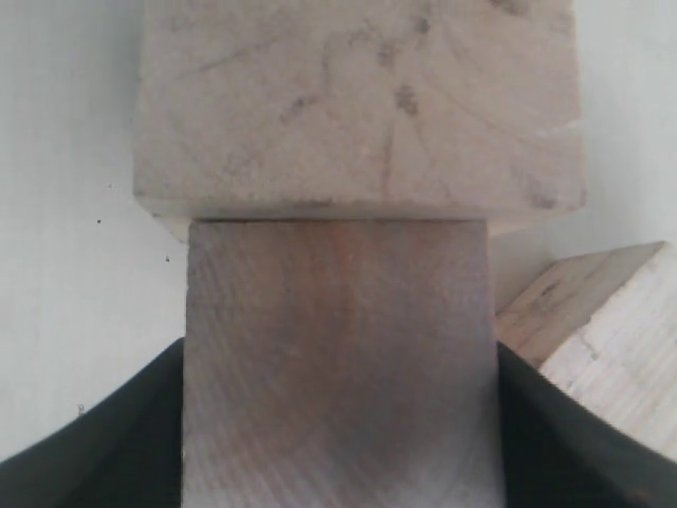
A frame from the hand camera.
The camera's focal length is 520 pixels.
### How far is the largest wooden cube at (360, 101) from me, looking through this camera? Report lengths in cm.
That's 9.0 centimeters.

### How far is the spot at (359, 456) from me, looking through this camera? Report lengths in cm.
That's 9.2 centimeters.

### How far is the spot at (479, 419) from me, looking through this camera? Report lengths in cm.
That's 9.5 centimeters.

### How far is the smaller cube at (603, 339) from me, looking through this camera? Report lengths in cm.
That's 12.7 centimeters.

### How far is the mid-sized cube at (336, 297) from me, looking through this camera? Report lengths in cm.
That's 9.7 centimeters.

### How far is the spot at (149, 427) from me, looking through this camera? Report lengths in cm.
That's 8.4 centimeters.

